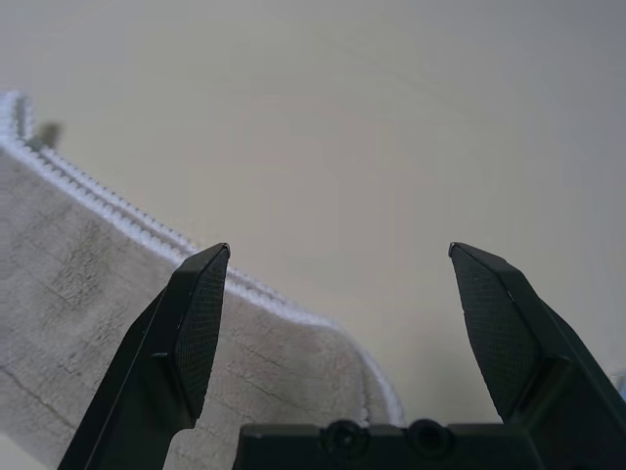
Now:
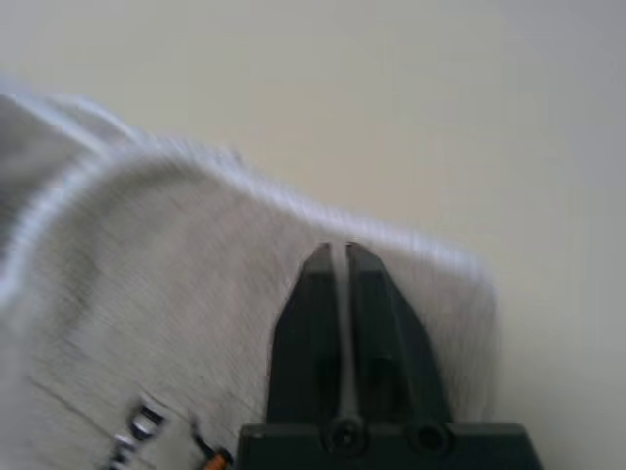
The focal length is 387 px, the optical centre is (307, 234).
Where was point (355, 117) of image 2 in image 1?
[228, 129]
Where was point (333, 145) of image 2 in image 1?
[207, 149]
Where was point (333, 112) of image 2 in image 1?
[211, 125]
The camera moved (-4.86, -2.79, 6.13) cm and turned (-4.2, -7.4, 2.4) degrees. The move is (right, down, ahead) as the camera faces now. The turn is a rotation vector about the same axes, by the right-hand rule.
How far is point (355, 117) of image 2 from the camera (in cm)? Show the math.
Same point in image 1: (228, 129)
Lens distortion: small
Without the rotation = (228, 129) rotated by (4.2, 7.4, -2.4) degrees = (273, 103)
Disparity in x = 273 − 355 = -82 px
Pixels from centre = 273 − 307 = -34 px
Depth = (focal length × move right − pixels from centre × move ahead) / disparity = (387 × (-4.86) − (-34) × 6.13) / (-82) = (-1880.82 − (-208.42)) / (-82) = -1672.4 / (-82) = 20.4 cm
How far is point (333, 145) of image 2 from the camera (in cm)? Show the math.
Same point in image 1: (207, 149)
Lens distortion: small
Without the rotation = (207, 149) rotated by (4.2, 7.4, -2.4) degrees = (254, 124)
Disparity in x = 254 − 333 = -79 px
Pixels from centre = 254 − 307 = -53 px
Depth = (focal length × move right − pixels from centre × move ahead) / disparity = (387 × (-4.86) − (-53) × 6.13) / (-79) = (-1880.82 − (-324.89)) / (-79) = -1555.93 / (-79) = 19.7 cm
